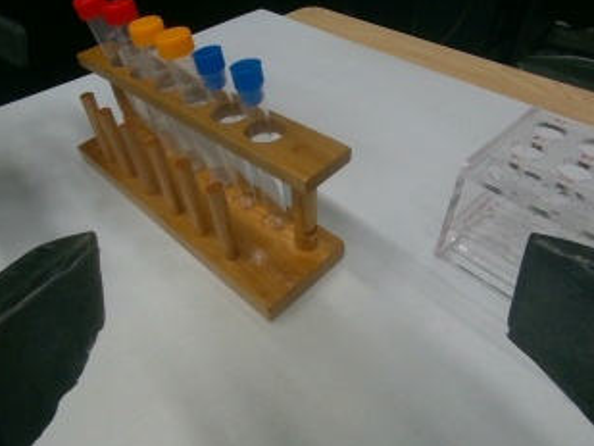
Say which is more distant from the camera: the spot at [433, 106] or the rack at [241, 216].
spot at [433, 106]
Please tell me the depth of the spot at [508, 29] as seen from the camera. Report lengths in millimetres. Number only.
1486
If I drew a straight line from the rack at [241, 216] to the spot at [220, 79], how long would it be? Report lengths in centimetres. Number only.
9.3
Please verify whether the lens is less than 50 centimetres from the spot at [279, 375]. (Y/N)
Y
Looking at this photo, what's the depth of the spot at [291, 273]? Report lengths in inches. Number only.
9.8
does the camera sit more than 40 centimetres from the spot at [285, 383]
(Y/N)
N
